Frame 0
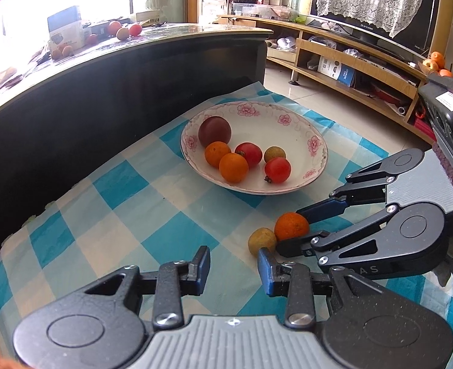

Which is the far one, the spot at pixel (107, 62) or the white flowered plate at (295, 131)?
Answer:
The white flowered plate at (295, 131) is the more distant one.
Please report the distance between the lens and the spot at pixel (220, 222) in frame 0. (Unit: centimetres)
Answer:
Its depth is about 22.8 centimetres.
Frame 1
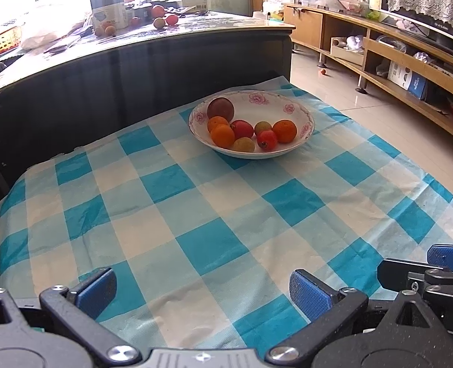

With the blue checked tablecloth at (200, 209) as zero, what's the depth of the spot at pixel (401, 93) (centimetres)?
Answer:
It's 71.3 centimetres farther away.
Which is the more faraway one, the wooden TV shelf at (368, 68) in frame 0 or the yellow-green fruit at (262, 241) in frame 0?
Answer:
The wooden TV shelf is the more distant one.
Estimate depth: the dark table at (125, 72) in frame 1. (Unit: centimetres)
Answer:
Close to 40.5 centimetres.
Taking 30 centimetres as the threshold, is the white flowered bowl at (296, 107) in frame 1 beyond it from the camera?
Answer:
yes
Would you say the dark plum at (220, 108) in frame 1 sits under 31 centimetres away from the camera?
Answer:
no
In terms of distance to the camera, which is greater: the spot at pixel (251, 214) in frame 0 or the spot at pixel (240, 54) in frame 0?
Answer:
That's the spot at pixel (240, 54) in frame 0.
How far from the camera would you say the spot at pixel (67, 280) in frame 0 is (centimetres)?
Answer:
Somewhere near 16.8 centimetres.
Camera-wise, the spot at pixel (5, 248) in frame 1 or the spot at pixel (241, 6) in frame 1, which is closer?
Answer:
The spot at pixel (5, 248) in frame 1 is in front.
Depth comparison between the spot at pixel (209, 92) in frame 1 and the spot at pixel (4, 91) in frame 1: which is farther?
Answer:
I'd go with the spot at pixel (209, 92) in frame 1.
